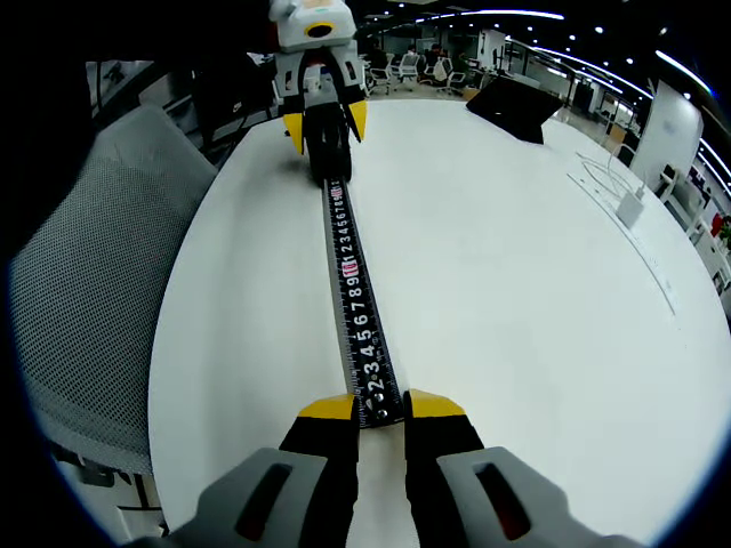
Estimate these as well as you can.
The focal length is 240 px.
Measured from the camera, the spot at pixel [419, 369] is 135 mm away.
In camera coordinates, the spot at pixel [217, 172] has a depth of 329 mm.
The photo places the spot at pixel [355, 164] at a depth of 279 mm.
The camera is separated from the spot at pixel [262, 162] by 312 mm.
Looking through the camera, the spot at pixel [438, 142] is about 323 mm away.
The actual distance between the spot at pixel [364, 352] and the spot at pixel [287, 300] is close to 71 mm.
